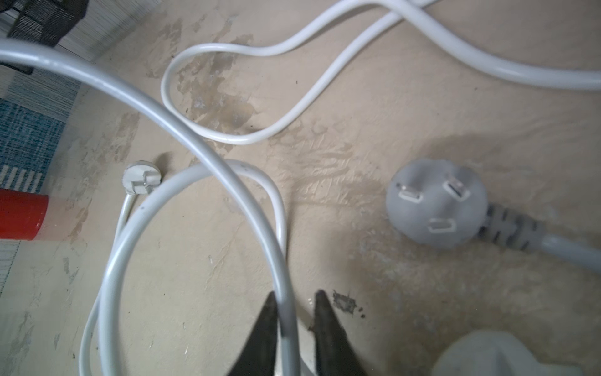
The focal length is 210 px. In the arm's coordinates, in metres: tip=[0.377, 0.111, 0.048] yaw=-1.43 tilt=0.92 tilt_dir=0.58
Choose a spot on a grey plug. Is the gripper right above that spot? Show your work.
Grey plug: at (436, 201)
Where the gripper would land: (298, 306)
Error right in the picture ≈ 0.059 m
Error up in the picture ≈ 0.039 m
Picture right, in the arm's axes = (cos(yaw), sin(yaw)) = (cos(-1.43), sin(-1.43)) = (0.140, -0.990)
Picture up, in the arm's axes = (-sin(yaw), cos(yaw)) = (0.990, 0.140)
Move = error right · picture right + error up · picture up = 0.059 · (0.140, -0.990) + 0.039 · (0.990, 0.140) = (0.047, -0.053) m
Goal = tip + move = (0.377, 0.111) + (0.047, -0.053) = (0.424, 0.058) m
Distance to move = √(0.047² + (-0.053)²) = 0.071 m
Lined up (within 0.02 m)? 0.071 ≥ 0.02, so no
